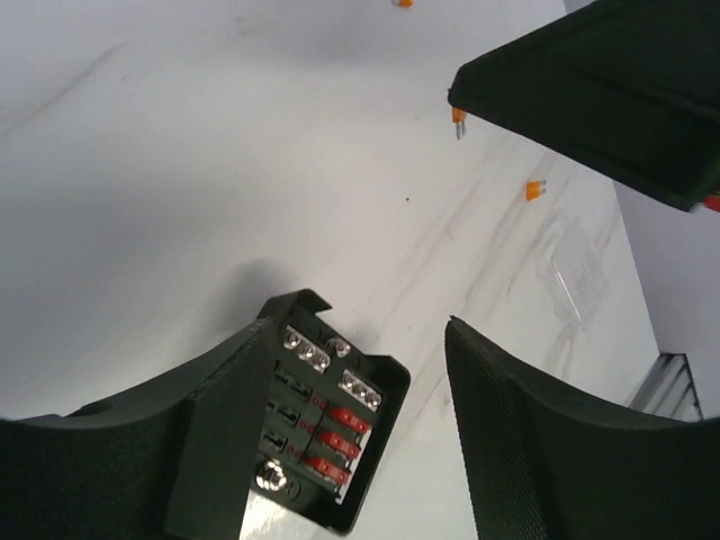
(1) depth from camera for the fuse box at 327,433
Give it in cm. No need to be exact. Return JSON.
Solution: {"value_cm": 20}
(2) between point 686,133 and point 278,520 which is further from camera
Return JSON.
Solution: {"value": "point 278,520"}
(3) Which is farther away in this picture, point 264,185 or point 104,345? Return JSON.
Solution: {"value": "point 264,185"}
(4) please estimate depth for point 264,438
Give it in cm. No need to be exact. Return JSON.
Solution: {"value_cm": 19}
